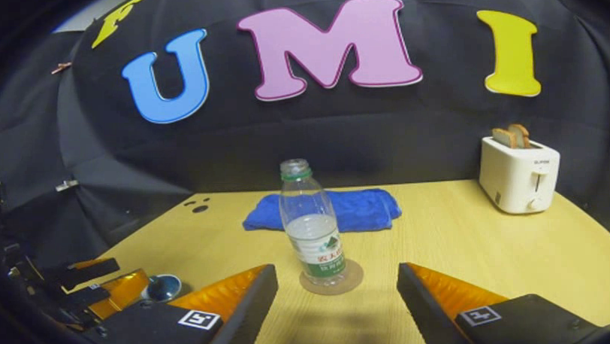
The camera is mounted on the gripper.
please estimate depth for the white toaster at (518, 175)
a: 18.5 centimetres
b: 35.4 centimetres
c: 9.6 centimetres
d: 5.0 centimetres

b: 35.4 centimetres

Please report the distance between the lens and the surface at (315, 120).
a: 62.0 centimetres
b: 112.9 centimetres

a: 62.0 centimetres

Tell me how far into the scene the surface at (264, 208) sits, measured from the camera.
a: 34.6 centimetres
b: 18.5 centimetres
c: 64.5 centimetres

c: 64.5 centimetres

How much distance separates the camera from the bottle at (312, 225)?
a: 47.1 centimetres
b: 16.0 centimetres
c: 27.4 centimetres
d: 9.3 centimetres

c: 27.4 centimetres

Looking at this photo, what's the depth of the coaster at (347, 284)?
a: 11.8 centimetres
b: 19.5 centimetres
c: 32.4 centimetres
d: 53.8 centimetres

c: 32.4 centimetres

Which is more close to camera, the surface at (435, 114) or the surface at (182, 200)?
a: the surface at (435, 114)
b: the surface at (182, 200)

a: the surface at (435, 114)

